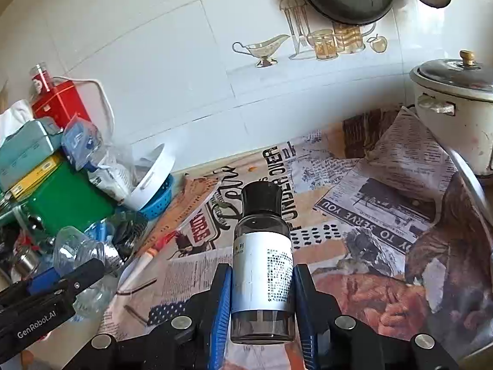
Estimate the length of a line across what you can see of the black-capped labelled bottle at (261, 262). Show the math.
True span: about 2.6 cm
Edge pixels: (233, 262), (292, 262)
Span in the image = 292 - 233 = 59 px
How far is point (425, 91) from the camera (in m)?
0.364
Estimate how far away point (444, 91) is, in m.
0.320
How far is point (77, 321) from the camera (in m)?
0.416
